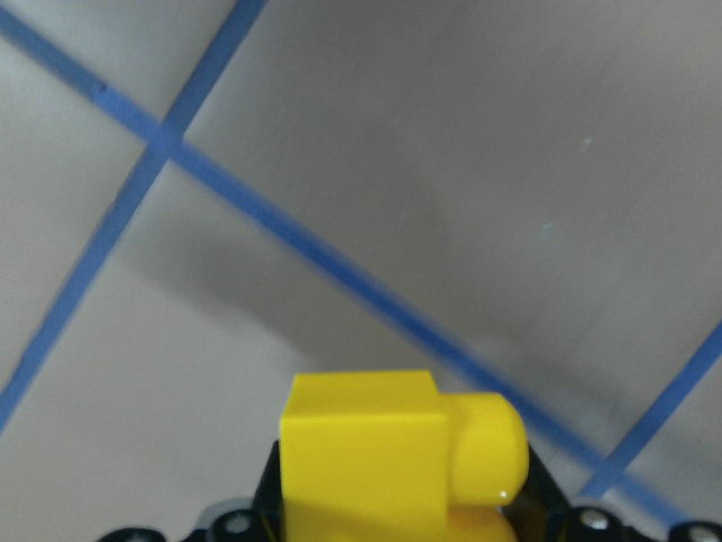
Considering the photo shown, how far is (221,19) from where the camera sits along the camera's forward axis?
21.7 centimetres

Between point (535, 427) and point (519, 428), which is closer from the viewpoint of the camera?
point (519, 428)

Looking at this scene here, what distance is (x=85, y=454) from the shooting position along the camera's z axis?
0.25 meters

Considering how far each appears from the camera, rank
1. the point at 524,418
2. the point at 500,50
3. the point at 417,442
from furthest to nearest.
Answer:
the point at 524,418, the point at 500,50, the point at 417,442

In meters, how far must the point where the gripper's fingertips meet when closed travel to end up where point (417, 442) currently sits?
0.04

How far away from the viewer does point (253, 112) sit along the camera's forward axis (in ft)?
0.73

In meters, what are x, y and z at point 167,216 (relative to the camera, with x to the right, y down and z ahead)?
(-0.088, -0.024, 0.231)

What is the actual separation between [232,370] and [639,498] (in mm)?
197

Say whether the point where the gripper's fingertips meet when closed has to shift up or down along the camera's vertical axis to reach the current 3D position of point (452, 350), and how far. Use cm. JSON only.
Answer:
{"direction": "up", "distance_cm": 2.3}

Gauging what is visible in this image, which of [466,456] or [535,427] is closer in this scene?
[466,456]

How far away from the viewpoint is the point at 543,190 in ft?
0.73

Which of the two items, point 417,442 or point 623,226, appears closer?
point 417,442

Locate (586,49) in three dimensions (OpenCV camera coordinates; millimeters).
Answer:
(91, -91, 214)

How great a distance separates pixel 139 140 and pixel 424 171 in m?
0.12

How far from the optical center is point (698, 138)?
218mm

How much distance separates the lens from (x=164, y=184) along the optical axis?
22.9 cm

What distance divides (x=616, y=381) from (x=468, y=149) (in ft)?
0.40

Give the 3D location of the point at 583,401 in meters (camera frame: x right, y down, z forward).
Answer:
(0.098, 0.059, 0.235)

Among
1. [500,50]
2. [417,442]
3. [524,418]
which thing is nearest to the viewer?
[417,442]

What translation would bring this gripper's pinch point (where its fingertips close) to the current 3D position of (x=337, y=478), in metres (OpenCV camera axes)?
(-0.019, -0.008, -0.034)

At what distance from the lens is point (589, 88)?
217 mm

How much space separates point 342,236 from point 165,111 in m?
0.09

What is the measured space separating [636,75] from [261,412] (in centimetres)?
21.8

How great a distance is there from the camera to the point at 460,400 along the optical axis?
143 millimetres

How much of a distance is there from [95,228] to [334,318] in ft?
0.37

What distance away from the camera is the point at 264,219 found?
0.23 metres

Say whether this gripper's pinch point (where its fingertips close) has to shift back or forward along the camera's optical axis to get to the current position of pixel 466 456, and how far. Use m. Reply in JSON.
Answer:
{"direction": "back", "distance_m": 0.029}
